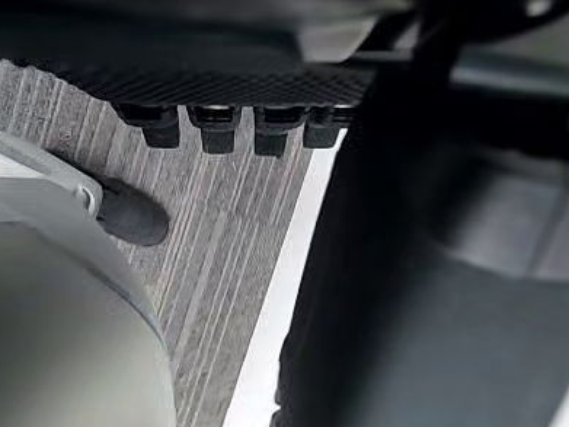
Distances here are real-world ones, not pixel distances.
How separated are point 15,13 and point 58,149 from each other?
0.565 metres

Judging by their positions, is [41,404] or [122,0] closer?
[122,0]

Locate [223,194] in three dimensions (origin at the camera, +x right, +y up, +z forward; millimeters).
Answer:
(-90, 28, 633)

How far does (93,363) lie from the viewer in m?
0.091

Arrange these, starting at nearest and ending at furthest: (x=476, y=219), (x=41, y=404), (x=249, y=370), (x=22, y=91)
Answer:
(x=476, y=219) → (x=41, y=404) → (x=22, y=91) → (x=249, y=370)

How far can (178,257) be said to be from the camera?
619 millimetres

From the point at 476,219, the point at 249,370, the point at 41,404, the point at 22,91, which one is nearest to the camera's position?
the point at 476,219

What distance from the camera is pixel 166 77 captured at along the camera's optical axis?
0.225 feet

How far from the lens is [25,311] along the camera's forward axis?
0.084 meters

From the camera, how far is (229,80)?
0.230ft

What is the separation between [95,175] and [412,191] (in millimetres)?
585

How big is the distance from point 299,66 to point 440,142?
24 millimetres

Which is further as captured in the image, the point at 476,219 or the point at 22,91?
the point at 22,91

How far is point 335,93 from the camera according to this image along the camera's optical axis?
0.076 m

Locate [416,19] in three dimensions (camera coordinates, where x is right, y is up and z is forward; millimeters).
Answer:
(15, 23, 53)

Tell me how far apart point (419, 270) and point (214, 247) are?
0.601 m

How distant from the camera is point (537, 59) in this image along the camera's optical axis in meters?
0.051

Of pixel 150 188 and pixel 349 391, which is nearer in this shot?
pixel 349 391

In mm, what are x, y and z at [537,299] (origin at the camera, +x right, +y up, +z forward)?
(27, -9, 50)

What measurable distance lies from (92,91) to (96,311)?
5.3 cm

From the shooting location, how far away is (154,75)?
67 millimetres

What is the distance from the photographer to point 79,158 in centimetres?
55.8
